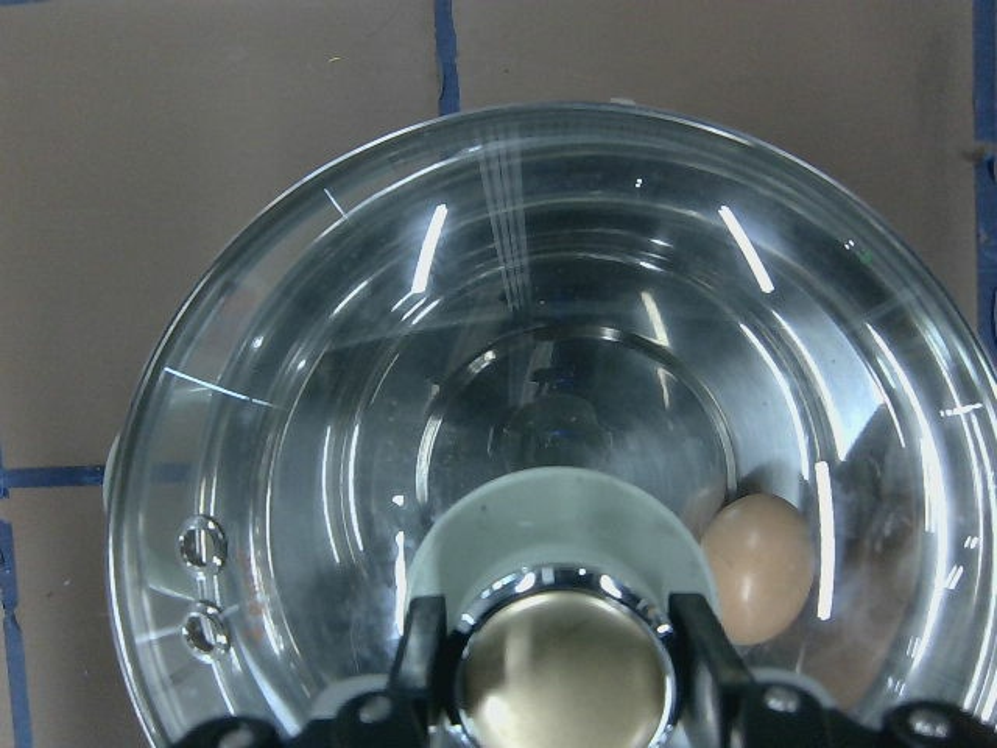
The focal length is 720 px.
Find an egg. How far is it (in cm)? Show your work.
Location: (756, 544)
Opposite edges: (744, 496), (779, 633)
Apparent size = sqrt((779 - 744)**2 + (633 - 496)**2) = 141 px
Actual size ~ 4.9 cm
Distance from the camera = focal length * actual size / apparent size = 720 * 4.9 / 141 = 25.0 cm
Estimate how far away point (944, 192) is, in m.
0.323
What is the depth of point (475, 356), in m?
0.304
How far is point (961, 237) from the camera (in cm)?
32.3
